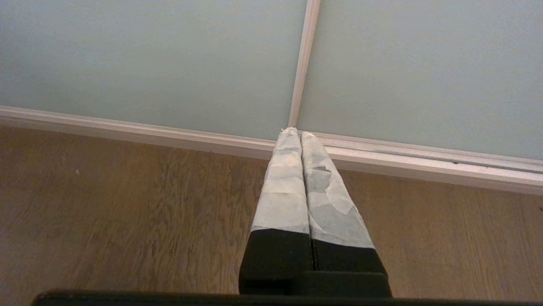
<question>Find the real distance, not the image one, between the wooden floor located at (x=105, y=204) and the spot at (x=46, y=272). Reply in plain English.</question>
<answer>Roughly 17.9 centimeters.</answer>
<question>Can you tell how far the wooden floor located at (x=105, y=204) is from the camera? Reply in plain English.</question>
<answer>Close to 68.5 centimeters.</answer>
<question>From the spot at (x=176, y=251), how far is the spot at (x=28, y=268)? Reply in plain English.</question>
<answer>roughly 32.9 centimeters</answer>
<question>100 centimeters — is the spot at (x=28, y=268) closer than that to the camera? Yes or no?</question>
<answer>yes</answer>
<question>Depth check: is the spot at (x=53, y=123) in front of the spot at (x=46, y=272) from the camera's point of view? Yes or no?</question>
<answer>no</answer>
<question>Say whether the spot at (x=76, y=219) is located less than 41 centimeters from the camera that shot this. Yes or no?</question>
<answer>no</answer>
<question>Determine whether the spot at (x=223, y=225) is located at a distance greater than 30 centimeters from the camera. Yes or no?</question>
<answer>yes</answer>
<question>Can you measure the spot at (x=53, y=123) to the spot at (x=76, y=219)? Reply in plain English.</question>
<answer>Roughly 31.6 centimeters.</answer>
